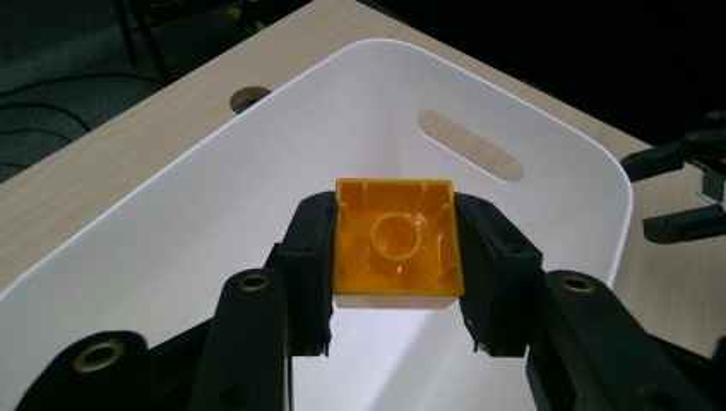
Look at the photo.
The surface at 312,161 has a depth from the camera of 0.272 metres.
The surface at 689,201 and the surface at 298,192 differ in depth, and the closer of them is the surface at 298,192.
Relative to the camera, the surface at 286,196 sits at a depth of 0.269 metres.
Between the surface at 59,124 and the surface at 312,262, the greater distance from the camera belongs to the surface at 59,124.
